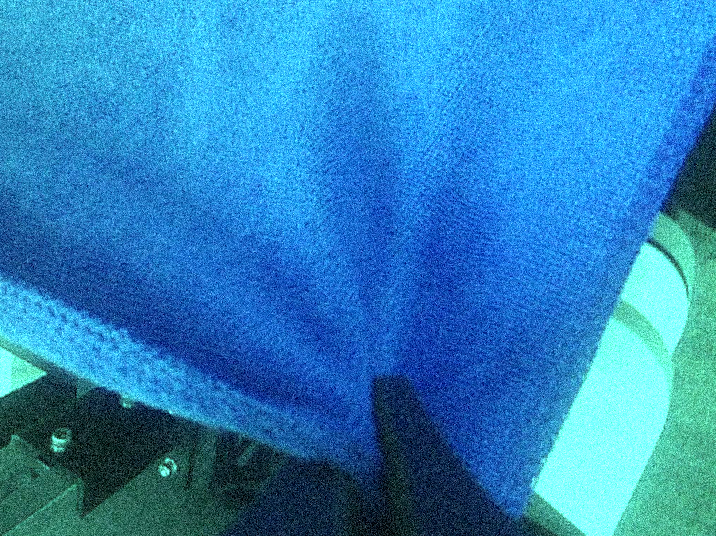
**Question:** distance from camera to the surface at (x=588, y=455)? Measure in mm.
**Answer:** 499 mm

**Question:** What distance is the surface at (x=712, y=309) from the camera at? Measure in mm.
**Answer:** 981 mm

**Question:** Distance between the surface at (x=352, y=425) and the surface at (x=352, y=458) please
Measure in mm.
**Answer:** 8 mm

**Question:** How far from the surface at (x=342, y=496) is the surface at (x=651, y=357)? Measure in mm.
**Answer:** 443 mm

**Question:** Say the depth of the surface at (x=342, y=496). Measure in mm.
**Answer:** 82 mm

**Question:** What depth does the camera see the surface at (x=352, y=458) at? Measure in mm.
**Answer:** 92 mm

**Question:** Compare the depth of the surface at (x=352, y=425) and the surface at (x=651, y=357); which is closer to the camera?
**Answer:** The surface at (x=352, y=425)

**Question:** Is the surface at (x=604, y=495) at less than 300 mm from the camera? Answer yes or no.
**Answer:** No

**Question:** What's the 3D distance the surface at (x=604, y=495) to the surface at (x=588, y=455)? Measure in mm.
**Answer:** 30 mm

